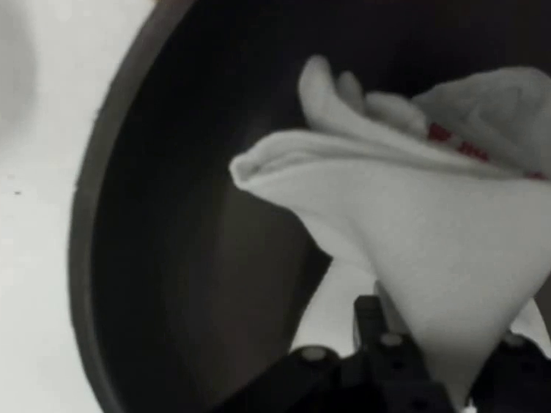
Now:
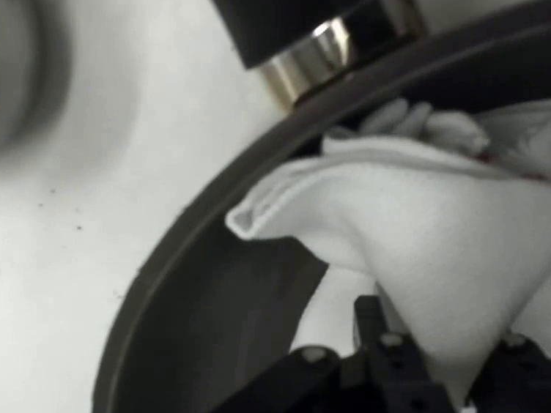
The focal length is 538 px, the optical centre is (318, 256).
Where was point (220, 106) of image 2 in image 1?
[113, 37]
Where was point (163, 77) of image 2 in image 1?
[51, 22]
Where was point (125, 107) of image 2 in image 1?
[25, 61]
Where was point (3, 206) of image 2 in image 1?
out of view
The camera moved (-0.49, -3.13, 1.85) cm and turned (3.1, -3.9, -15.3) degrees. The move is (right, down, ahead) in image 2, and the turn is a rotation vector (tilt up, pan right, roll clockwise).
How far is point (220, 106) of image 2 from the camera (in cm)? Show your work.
In image 1: (113, 37)
Lens distortion: small
Without the rotation = (113, 37) rotated by (-3.1, 3.9, 15.3) degrees = (215, 34)
Shift in y = 34 - 106 = -72 px
Pixels from centre = 34 - 256 = -222 px
Depth = (focal length · move down - pixels from centre · move ahead) / shift = (538 · (-3.13) - (-222) · 1.85) / (-72) = (-1683.94 - (-410.7)) / (-72) = -1273.24 / (-72) = 17.7 cm
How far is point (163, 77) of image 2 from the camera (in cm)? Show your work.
In image 1: (51, 22)
Lens distortion: small
Without the rotation = (51, 22) rotated by (-3.1, 3.9, 15.3) degrees = (164, 7)
Shift in y = 7 - 77 = -70 px
Pixels from centre = 7 - 256 = -249 px
Depth = (focal length · move down - pixels from centre · move ahead) / shift = (538 · (-3.13) - (-249) · 1.85) / (-70) = (-1683.94 - (-460.65)) / (-70) = -1223.29 / (-70) = 17.5 cm
